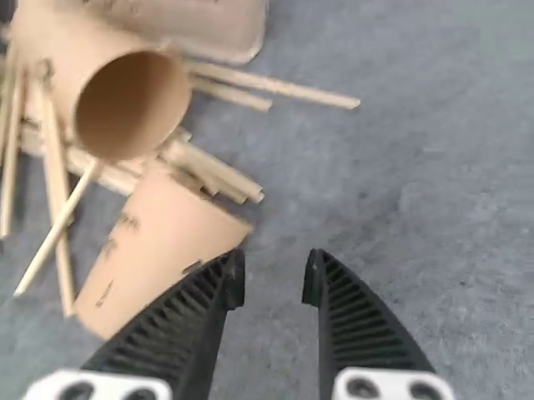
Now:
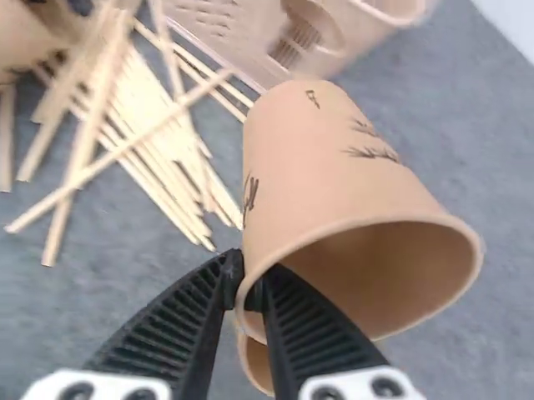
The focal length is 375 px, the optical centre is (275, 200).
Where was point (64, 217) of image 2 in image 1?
[66, 260]
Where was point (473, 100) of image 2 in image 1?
out of view
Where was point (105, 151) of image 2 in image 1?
[81, 176]
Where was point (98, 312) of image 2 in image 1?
hidden
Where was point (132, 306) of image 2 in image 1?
hidden
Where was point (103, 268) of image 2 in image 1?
hidden
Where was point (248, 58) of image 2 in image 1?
[181, 15]
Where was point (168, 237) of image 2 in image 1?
hidden
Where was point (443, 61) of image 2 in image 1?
out of view
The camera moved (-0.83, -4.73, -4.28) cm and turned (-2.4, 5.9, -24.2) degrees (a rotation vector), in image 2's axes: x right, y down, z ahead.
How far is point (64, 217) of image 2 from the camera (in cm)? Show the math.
In image 1: (66, 260)
Lens distortion: small
Without the rotation = (66, 260) rotated by (2.4, -5.9, 24.2) degrees = (10, 143)
Shift in y = 143 - 217 = -74 px
Pixels from centre = 143 - 200 = -57 px
Depth = (focal length * move down - pixels from centre * move ahead) / shift = (375 * (-4.73) - (-57) * (-4.28)) / (-74) = (-1773.75 - 243.96) / (-74) = -2017.71 / (-74) = 27.3 cm
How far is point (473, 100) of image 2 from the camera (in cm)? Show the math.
In image 1: out of view, so can't triangulate
Depth ≈ 39.9 cm
